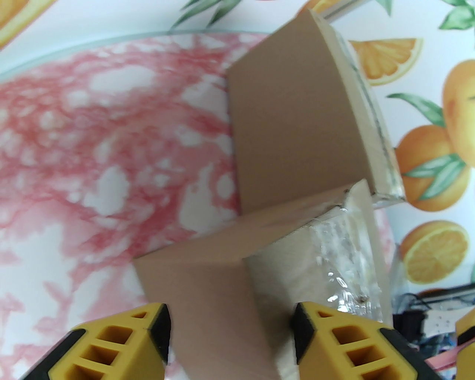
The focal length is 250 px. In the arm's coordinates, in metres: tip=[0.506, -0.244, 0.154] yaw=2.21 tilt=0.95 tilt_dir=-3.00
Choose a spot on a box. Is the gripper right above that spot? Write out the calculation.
Box: pixel (309, 128)
Going straight down, the gripper lands at: (129, 284)
Offset right in the image ≈ 0.121 m
Offset up in the image ≈ 0.142 m
Image right, in the arm's axes = (cos(yaw), sin(yaw)) = (cos(2.21), sin(2.21)) = (-0.597, 0.803)
Image up, in the arm's axes = (-sin(yaw), cos(yaw)) = (-0.803, -0.597)
Move = offset right × image right + offset up × image up = 0.121 × (-0.597, 0.803) + 0.142 × (-0.803, -0.597) = (-0.186, 0.012) m
New position = tip + move = (0.506, -0.244) + (-0.186, 0.012) = (0.320, -0.232) m
Length of the move = √((-0.186)² + 0.012²) = 0.186 m
Lined up (within 0.02 m)? 0.186 ≥ 0.02, so no
